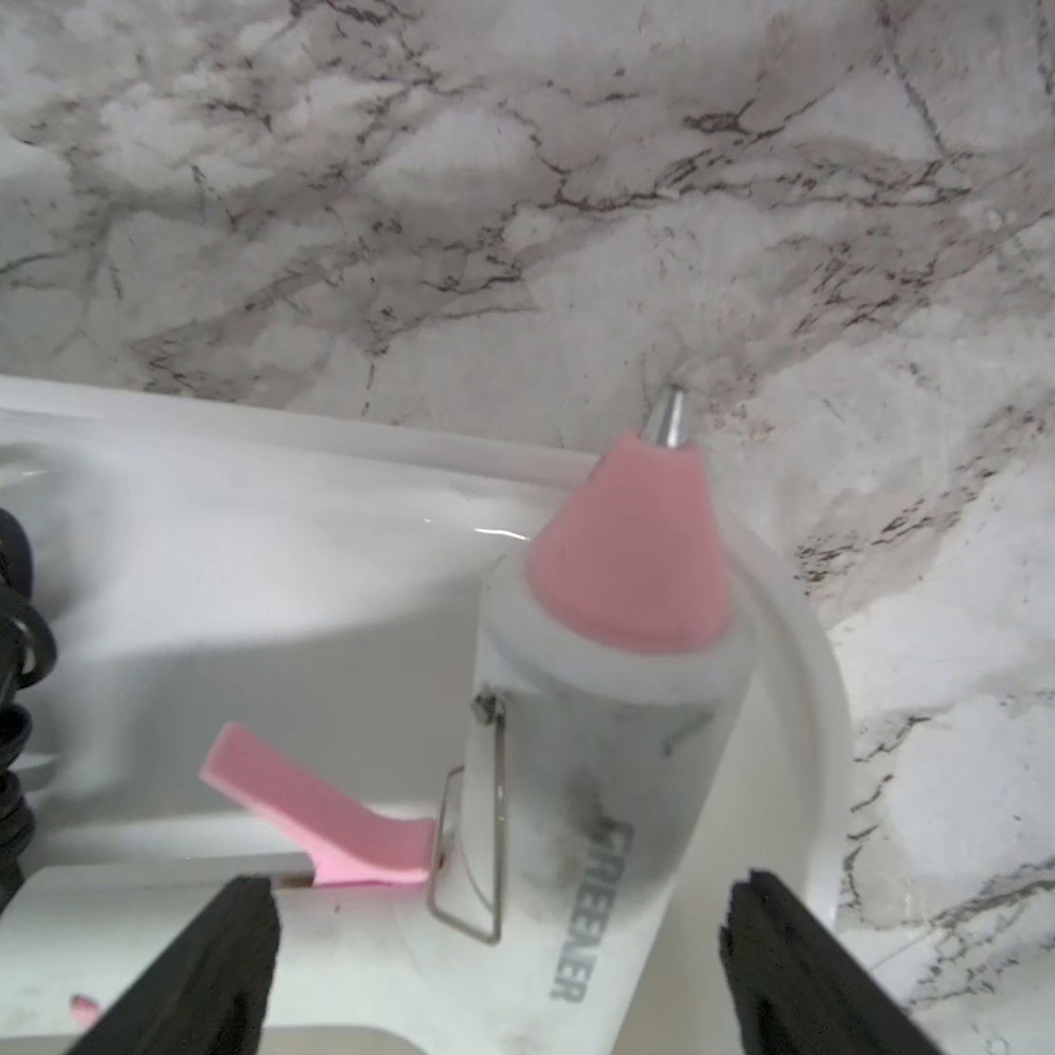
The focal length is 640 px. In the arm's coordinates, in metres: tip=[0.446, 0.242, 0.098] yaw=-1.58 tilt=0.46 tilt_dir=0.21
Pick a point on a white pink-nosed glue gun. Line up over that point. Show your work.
White pink-nosed glue gun: at (471, 931)
Going straight down, the gripper lands at: (510, 892)
Error right in the picture ≈ -0.008 m
Error up in the picture ≈ -0.011 m
Picture right, in the arm's axes = (cos(yaw), sin(yaw)) = (cos(-1.58), sin(-1.58)) = (-0.009, -1.000)
Picture up, in the arm's axes = (-sin(yaw), cos(yaw)) = (1.000, -0.009)
Move = error right · picture right + error up · picture up = -0.008 · (-0.009, -1.000) + (-0.011) · (1.000, -0.009) = (-0.011, 0.008) m
New position = tip + move = (0.446, 0.242) + (-0.011, 0.008) = (0.435, 0.250) m
Length of the move = √((-0.011)² + 0.008²) = 0.014 m
Lined up to begin with (within 0.02 m)? 0.014 < 0.02, so yes
